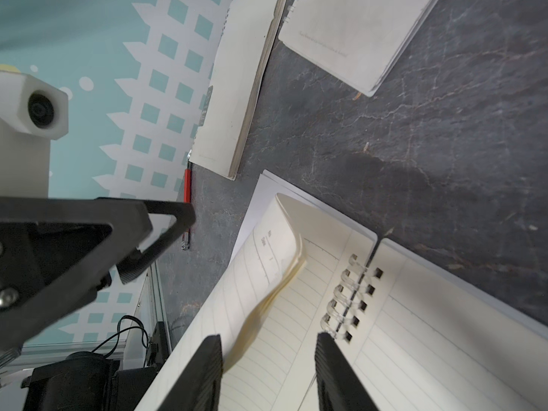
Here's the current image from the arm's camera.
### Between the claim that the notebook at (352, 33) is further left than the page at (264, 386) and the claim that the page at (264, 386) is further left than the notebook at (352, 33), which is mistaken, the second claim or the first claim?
the first claim

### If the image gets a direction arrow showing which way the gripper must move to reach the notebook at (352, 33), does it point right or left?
right

